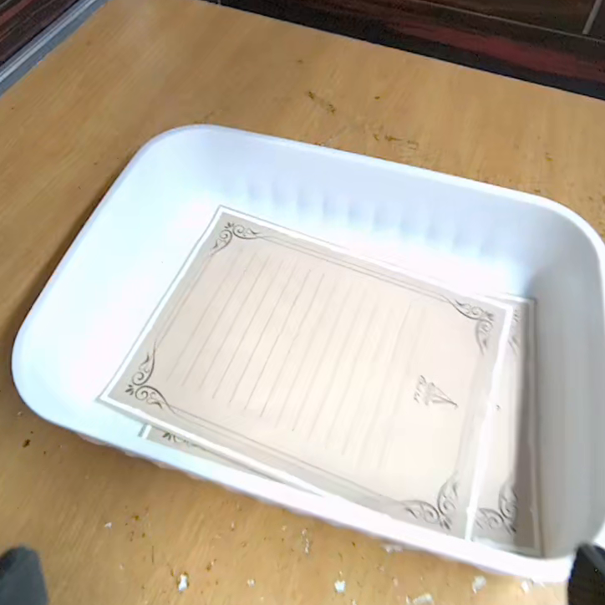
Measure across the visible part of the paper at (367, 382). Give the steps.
Real size ≈ 24.1 cm
Edge pixels: (157, 312), (484, 421)
Size in pixels = √((484 − 157)² + (421 − 312)²) = 345 px
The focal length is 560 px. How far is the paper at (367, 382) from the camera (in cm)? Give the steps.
Distance from the camera = focal length × real size ÷ size in pixels = 560 × 24.1 ÷ 345 = 39.1 cm
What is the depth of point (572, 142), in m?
0.551
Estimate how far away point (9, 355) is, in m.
0.404
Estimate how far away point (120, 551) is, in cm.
32.9
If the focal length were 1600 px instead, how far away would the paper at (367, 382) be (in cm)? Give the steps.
Distance from the camera = focal length × real size ÷ size in pixels = 1600 × 24.1 ÷ 345 = 111.8 cm
